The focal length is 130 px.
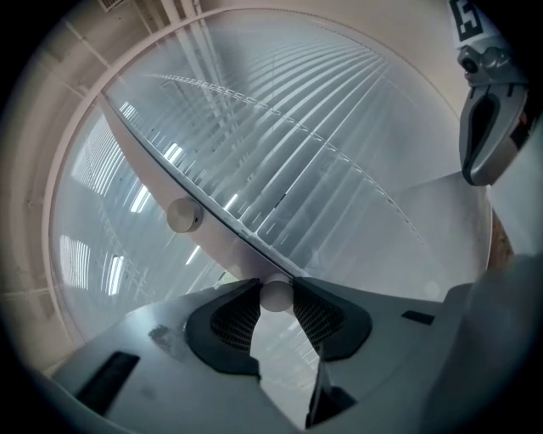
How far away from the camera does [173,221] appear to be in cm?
10.0

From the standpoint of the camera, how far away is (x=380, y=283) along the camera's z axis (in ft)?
0.433

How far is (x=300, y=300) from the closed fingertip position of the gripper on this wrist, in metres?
0.029

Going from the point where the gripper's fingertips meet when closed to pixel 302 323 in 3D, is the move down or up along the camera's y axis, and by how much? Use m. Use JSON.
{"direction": "down", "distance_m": 0.029}

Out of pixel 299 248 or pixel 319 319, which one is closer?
pixel 319 319

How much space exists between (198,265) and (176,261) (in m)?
0.031

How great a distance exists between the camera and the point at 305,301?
0.259 feet

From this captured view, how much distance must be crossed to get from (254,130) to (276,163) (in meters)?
0.056

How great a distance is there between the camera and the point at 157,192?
116 mm

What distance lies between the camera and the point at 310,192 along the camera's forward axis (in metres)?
0.139

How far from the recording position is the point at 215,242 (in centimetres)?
11.4

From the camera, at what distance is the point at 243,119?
148 mm

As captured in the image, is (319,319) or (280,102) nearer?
(319,319)

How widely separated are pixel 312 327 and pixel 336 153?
182mm

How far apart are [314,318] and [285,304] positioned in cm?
4.1

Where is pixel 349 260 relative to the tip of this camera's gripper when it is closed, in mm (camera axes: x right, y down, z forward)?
(80, -1, 23)

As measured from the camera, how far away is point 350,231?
0.136 meters

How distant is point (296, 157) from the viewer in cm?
14.3

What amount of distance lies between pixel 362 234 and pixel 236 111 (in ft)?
0.772

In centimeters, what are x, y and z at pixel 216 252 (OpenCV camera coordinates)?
(-5.3, 3.4, 11.2)

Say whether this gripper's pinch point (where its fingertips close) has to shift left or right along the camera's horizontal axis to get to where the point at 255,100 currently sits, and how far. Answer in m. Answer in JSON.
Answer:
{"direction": "left", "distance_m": 0.034}

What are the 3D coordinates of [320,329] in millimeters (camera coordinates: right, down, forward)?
(30, 73, 64)

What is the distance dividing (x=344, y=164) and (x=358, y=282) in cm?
15.0

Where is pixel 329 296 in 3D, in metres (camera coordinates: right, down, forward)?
(0.031, 0.045, 0.062)

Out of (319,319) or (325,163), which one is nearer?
(319,319)
